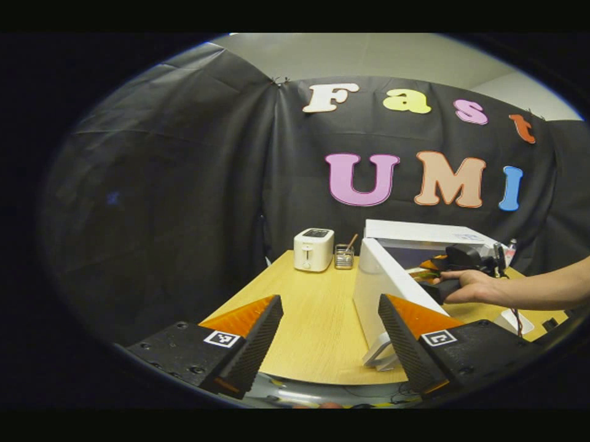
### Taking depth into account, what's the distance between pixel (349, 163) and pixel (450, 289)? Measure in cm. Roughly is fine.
70 centimetres.

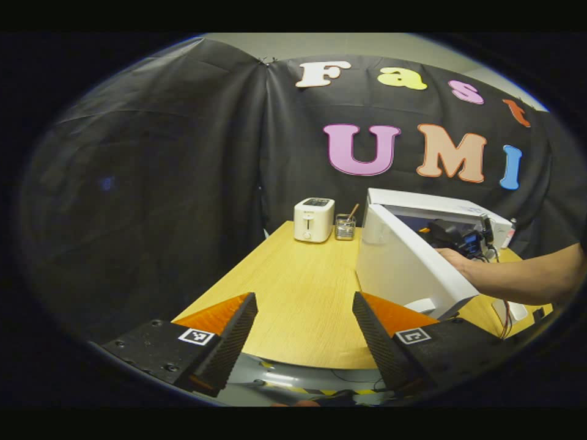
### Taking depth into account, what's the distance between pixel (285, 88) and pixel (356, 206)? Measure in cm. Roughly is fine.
72 centimetres.

